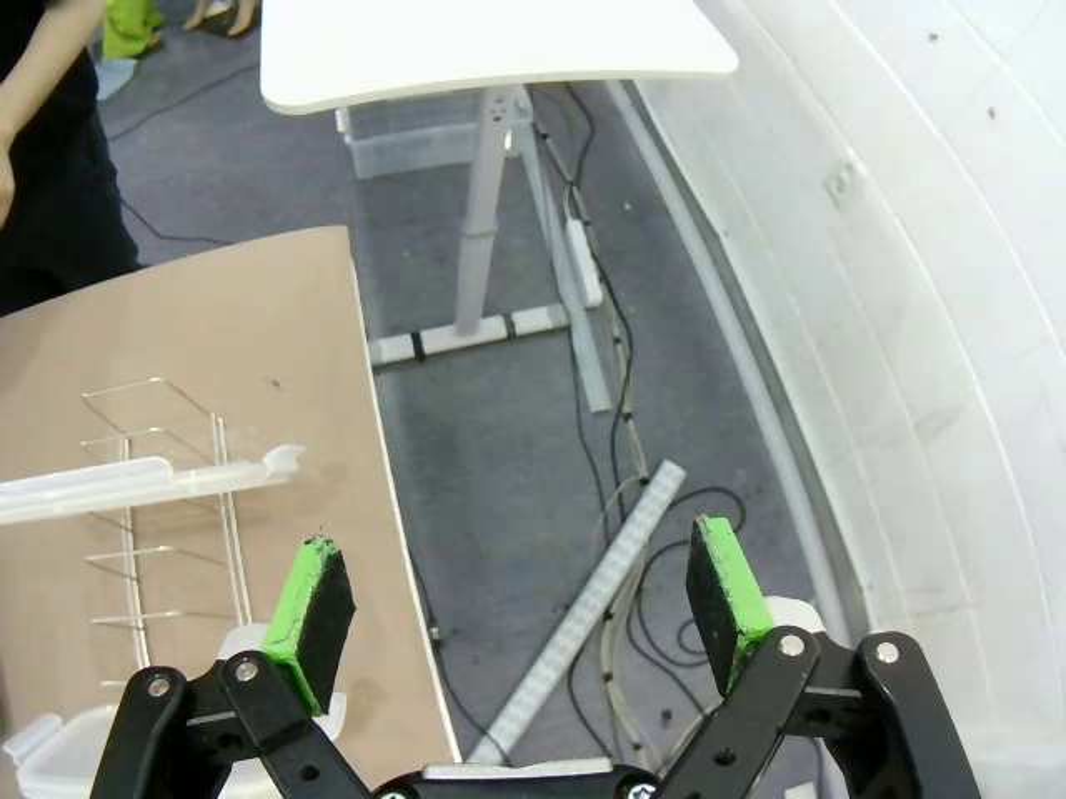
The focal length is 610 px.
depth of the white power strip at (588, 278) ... 150.3 cm
